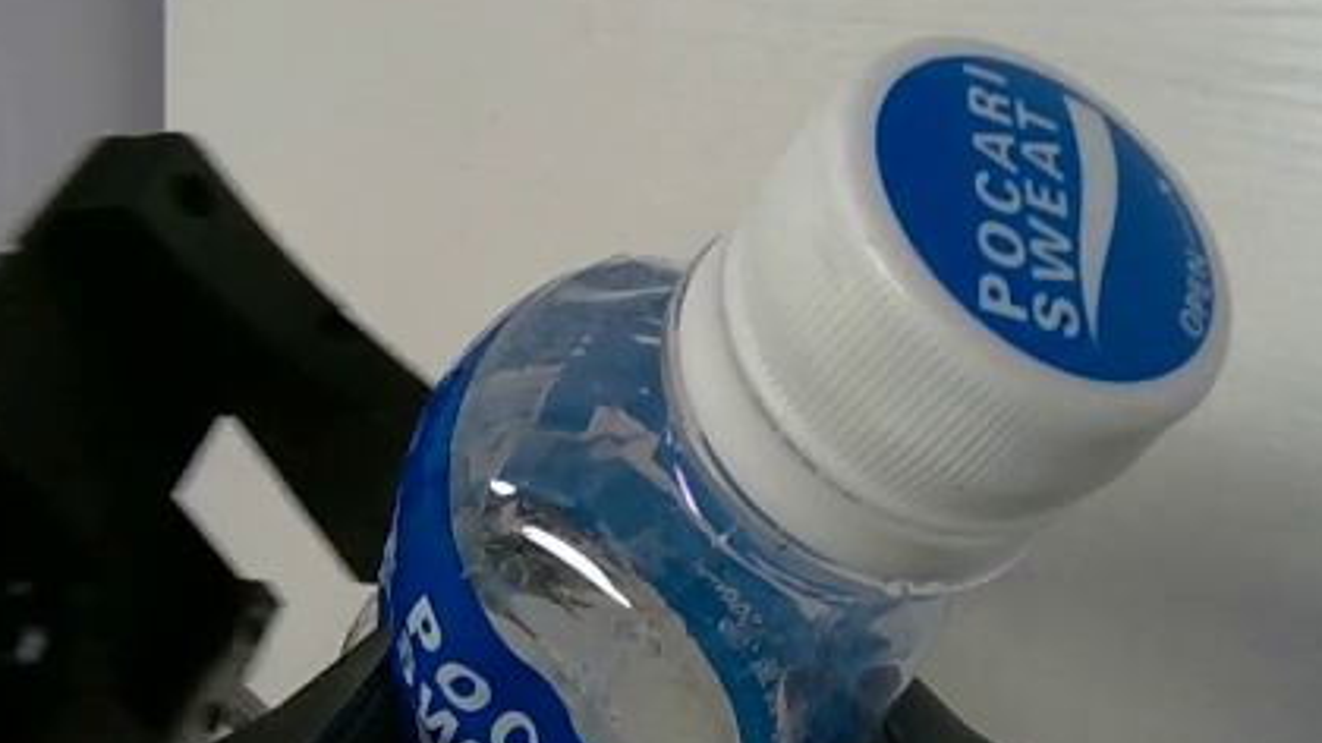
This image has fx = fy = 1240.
Q1. Leave the leftmost of the two items and take the other. Which one gets taken, the blue-and-white cap near column 961, row 310 or the Pocari Sweat bottle near column 703, row 489?
a) the Pocari Sweat bottle
b) the blue-and-white cap
A1. b)

Q2. If the arm must stay on the far side of the Pocari Sweat bottle near column 703, row 489 from the blue-and-white cap near column 961, row 310, which side of the Pocari Sweat bottle near column 703, row 489 should it be on, right or left?
a) left
b) right
A2. a)

Q3. Does a band rising from the image's bottom edge touch the Pocari Sweat bottle near column 703, row 489 before it touches the blue-and-white cap near column 961, row 310?
a) yes
b) no
A3. a)

